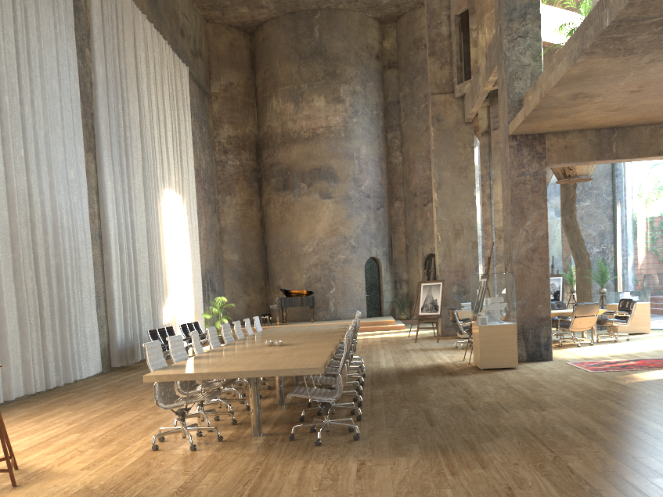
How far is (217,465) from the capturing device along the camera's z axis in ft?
18.3

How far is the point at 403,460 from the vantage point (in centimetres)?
544

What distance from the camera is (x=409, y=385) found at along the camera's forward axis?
9734 millimetres

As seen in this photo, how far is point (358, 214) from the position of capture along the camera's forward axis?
26.0 m

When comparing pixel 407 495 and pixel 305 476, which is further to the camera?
pixel 305 476

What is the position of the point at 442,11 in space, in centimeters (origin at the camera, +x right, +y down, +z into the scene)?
(294, -622, 1941)

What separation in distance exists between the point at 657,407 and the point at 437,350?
7.84m

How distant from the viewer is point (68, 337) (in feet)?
38.7

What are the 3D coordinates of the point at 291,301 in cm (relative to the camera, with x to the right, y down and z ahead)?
(-140, 187, 2409)

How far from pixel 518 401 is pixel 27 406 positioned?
6.82 m

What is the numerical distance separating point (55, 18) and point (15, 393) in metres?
6.82

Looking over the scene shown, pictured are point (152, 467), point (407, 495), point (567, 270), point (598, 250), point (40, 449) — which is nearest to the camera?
point (407, 495)

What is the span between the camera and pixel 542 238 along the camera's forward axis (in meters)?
11.9

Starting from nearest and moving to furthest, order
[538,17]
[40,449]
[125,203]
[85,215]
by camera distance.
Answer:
[40,449] → [538,17] → [85,215] → [125,203]

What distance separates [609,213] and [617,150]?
22.2 ft

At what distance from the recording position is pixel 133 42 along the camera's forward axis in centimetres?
1719

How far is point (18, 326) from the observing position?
10.3 m

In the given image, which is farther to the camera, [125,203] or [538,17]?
[125,203]

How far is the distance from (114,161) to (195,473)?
36.3 feet

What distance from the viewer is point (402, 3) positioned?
2621cm

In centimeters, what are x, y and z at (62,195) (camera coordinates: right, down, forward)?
(-478, -94, 1230)

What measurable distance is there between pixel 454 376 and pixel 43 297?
6.74m
